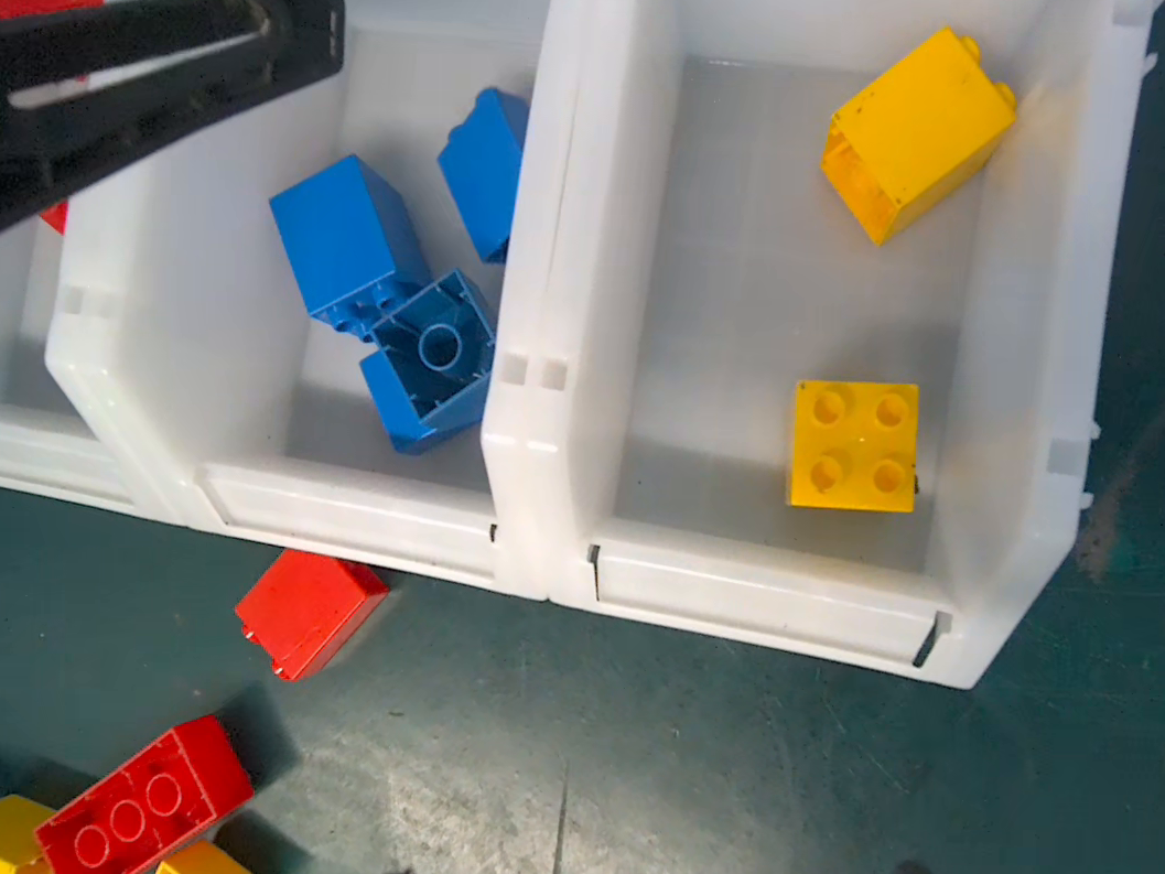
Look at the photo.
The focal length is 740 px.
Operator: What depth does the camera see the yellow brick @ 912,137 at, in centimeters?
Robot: Approximately 20.6 centimeters.
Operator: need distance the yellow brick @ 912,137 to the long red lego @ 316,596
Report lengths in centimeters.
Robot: Approximately 22.6 centimeters.
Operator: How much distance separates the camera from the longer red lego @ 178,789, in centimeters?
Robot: Approximately 24.8 centimeters.
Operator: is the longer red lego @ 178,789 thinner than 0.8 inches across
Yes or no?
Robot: No.
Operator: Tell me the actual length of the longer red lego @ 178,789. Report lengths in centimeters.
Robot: Approximately 7.0 centimeters.
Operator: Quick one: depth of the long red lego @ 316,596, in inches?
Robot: Approximately 9.8 inches.
